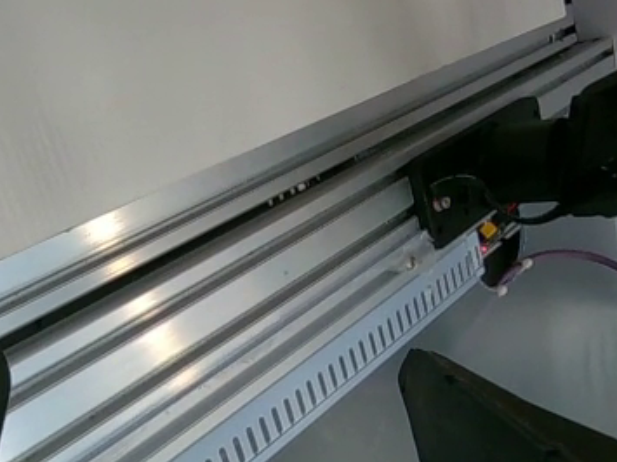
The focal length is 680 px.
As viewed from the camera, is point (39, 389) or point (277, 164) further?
point (277, 164)

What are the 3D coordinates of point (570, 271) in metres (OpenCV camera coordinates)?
(0.261, 0.042, 0.717)

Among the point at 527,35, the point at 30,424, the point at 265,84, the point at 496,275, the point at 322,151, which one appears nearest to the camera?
the point at 30,424

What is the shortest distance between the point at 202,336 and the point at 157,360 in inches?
1.25

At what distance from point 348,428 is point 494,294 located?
21.2 centimetres

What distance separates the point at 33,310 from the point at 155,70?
0.135 metres

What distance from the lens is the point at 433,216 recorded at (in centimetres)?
51.1

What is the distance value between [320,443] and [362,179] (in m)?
0.176

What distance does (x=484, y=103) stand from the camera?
59.8 centimetres

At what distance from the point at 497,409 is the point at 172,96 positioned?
27.8cm

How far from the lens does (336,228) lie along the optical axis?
0.446 m

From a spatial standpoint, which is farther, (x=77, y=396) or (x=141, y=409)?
(x=141, y=409)

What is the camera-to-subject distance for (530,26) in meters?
0.657

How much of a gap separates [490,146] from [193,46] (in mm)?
272

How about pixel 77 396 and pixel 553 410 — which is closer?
pixel 77 396

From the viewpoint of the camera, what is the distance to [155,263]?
348 mm

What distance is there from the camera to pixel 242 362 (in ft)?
1.248

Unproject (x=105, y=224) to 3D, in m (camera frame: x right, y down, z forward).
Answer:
(-0.098, -0.003, 0.320)

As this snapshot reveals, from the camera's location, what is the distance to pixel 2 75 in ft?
0.924

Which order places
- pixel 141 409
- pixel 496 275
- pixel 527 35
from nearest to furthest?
pixel 141 409 < pixel 496 275 < pixel 527 35

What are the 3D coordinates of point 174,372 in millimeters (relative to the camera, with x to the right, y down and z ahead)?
(-70, 74, 345)

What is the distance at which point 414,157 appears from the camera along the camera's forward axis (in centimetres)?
51.0

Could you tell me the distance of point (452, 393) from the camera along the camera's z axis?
0.126 metres
